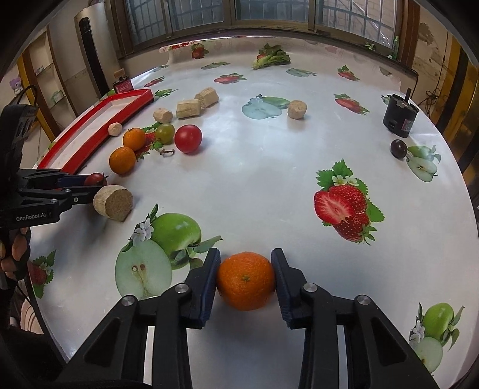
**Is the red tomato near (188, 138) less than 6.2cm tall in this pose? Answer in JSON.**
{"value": true}

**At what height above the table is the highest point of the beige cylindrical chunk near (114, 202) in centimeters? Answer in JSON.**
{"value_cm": 3.1}

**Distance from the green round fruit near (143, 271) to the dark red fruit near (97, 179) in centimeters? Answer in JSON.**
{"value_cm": 12.1}

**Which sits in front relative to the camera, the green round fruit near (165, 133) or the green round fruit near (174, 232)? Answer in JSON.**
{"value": "green round fruit near (174, 232)"}

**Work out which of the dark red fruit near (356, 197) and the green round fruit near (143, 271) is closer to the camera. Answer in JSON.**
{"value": "green round fruit"}

